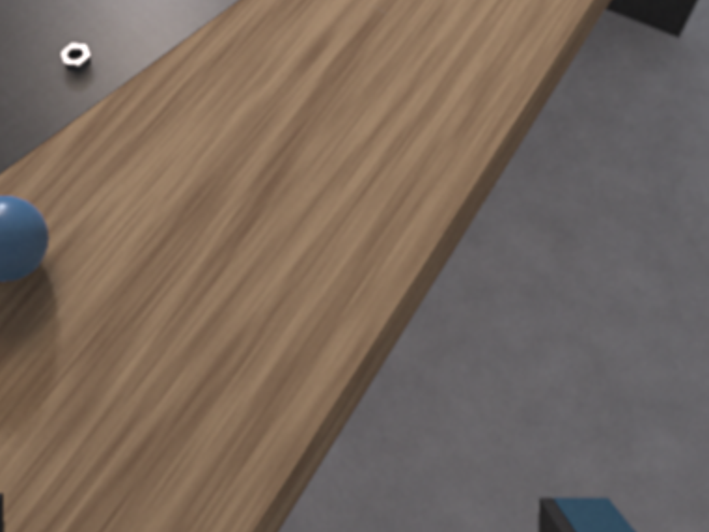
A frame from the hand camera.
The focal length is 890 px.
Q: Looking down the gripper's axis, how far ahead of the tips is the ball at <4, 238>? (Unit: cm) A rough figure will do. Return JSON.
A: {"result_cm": 12}
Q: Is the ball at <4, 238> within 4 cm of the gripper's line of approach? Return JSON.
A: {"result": false}
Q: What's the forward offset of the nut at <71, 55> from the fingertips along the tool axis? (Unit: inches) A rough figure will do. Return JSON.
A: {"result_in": 8}
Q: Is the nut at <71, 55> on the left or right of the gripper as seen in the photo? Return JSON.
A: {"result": "left"}
